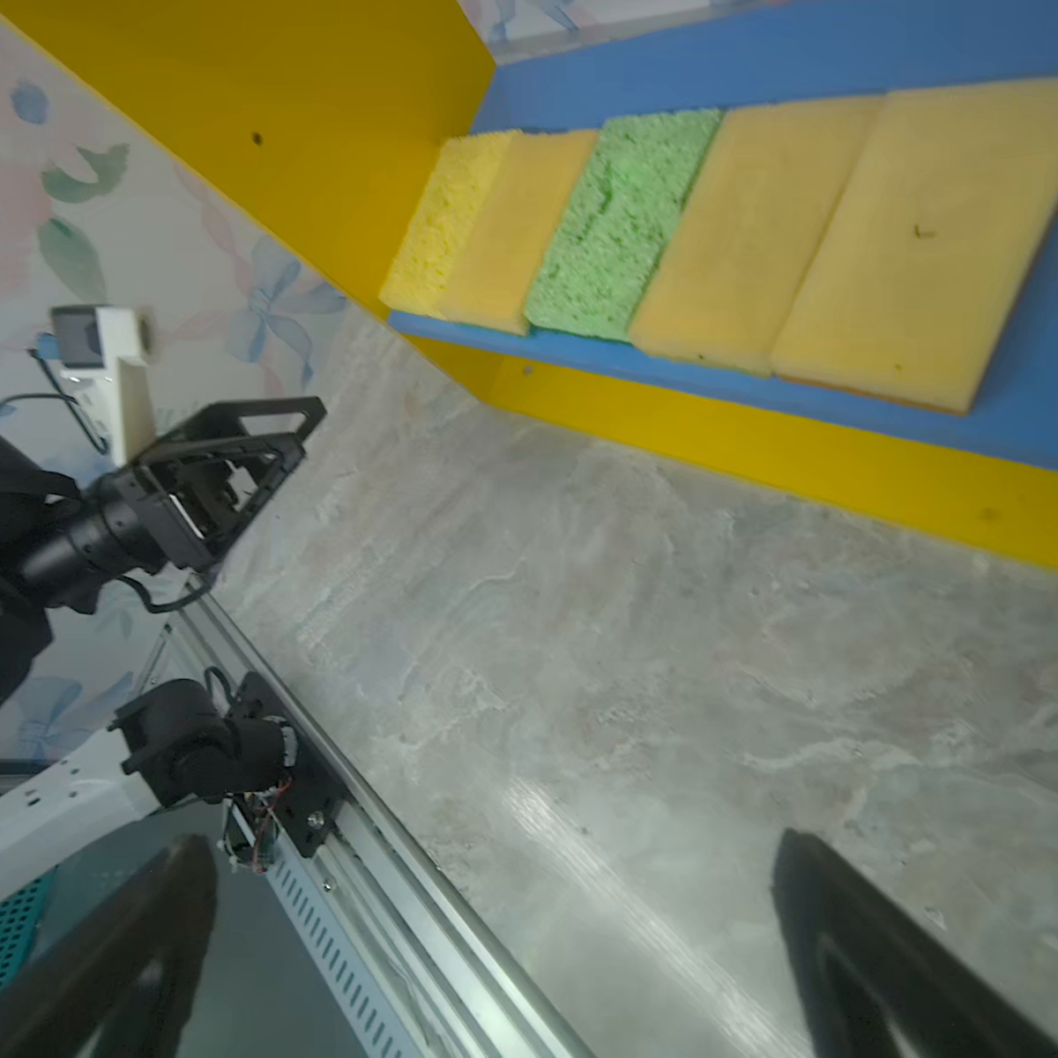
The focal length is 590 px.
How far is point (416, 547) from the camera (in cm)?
56.0
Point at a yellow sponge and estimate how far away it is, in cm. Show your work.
Position in the image: (971, 156)
Edge pixels: (849, 181), (1030, 263)
Apparent size = sqrt((1030 - 849)^2 + (263 - 181)^2) = 199 px
Real size: about 7.2 cm
Distance = focal length * real size / apparent size = 590 * 7.2 / 199 = 21.3 cm
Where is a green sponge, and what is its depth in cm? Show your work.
Position in the image: (618, 226)
Edge pixels: (570, 332), (666, 114)
Apparent size = sqrt((666 - 570)^2 + (332 - 114)^2) = 238 px
Real size: about 11.9 cm
Distance = focal length * real size / apparent size = 590 * 11.9 / 238 = 29.5 cm
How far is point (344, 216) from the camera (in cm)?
39.5
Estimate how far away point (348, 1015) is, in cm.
46.8
